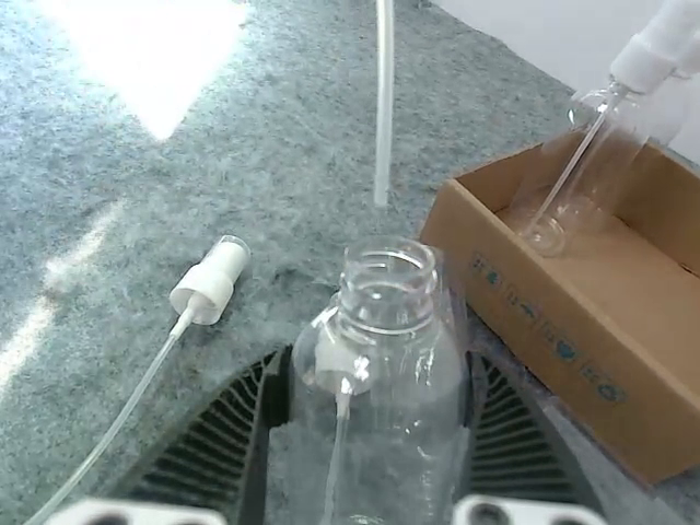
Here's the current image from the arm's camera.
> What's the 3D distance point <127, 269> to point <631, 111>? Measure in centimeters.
25.3cm
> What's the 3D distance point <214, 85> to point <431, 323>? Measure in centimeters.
26.5cm
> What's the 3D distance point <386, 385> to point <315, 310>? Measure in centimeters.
12.1cm
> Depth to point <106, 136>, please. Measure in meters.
0.271m
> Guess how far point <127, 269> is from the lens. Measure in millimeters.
224mm
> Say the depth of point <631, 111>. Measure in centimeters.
24.5cm
